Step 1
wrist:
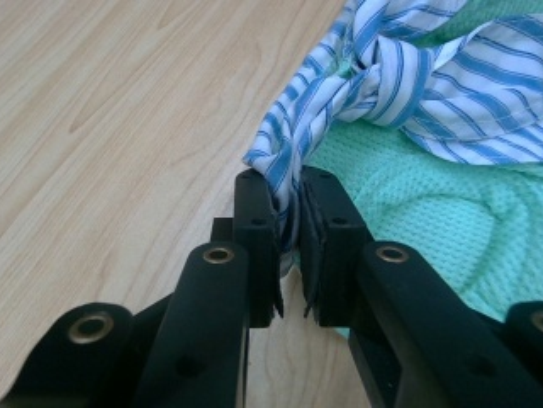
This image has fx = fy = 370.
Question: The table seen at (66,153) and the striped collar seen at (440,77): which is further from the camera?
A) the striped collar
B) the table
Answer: B

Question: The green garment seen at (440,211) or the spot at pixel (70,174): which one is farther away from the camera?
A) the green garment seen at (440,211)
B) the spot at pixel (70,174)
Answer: B

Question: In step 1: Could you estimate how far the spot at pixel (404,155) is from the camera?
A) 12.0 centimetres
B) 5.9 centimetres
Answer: A

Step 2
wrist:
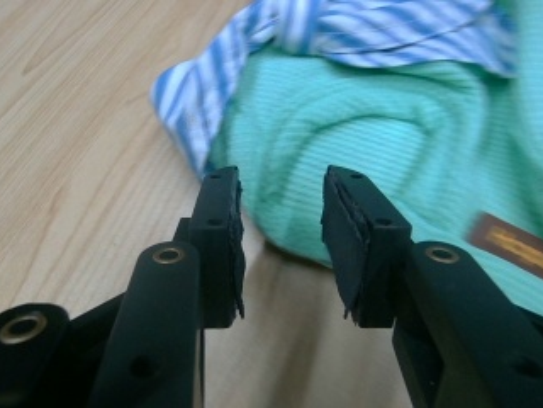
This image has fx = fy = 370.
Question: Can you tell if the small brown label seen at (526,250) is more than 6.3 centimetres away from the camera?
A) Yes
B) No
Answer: A

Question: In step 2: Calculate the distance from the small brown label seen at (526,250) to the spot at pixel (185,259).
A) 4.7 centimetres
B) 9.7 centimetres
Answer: B

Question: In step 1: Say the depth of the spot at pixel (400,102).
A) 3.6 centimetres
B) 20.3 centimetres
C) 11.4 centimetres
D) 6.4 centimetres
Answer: C

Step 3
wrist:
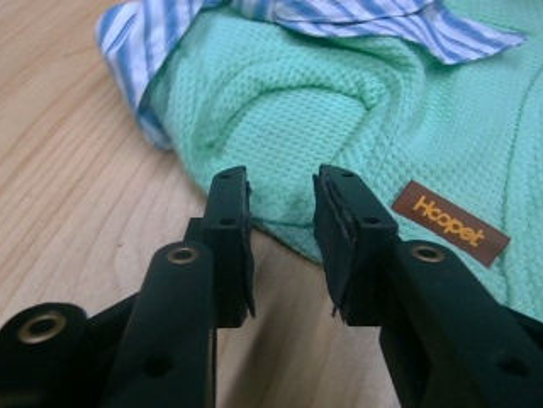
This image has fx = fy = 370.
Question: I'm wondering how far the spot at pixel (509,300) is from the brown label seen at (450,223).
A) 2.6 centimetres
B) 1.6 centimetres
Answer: A

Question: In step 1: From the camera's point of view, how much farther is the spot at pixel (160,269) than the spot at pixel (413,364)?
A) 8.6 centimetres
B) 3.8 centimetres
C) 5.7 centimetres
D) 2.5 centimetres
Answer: A

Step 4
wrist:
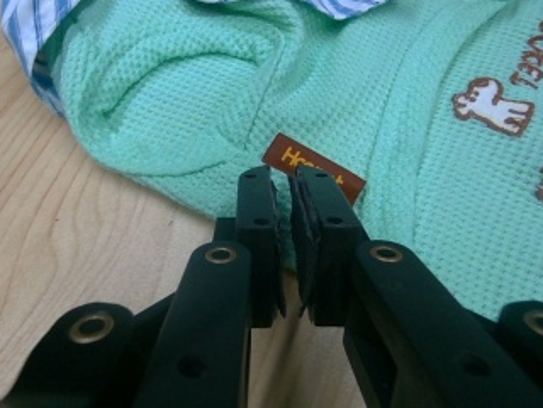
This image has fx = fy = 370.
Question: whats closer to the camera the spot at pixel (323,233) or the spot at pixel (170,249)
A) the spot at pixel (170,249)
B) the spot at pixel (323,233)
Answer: B

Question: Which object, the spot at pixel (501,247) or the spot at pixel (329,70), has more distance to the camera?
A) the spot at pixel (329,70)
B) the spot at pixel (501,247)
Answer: A

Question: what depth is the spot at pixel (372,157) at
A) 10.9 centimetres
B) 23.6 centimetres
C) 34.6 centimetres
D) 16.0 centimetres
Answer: A

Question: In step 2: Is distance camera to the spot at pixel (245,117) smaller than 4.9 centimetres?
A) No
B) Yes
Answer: A

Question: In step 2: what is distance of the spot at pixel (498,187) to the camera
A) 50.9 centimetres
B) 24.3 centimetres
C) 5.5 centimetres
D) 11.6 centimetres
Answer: D

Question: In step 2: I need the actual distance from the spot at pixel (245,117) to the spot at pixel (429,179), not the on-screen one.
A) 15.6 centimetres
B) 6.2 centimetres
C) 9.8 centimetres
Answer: B

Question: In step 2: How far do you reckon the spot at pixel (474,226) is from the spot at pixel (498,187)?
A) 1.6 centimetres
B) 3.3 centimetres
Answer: A

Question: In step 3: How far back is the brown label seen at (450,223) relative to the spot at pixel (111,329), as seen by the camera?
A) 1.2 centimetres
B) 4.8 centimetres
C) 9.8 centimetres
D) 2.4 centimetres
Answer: B

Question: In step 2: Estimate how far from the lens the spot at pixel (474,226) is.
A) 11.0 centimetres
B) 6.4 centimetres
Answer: A

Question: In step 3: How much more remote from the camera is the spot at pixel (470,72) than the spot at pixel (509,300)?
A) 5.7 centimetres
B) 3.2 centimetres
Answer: B

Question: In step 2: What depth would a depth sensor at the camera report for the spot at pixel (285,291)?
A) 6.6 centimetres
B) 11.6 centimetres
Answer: B

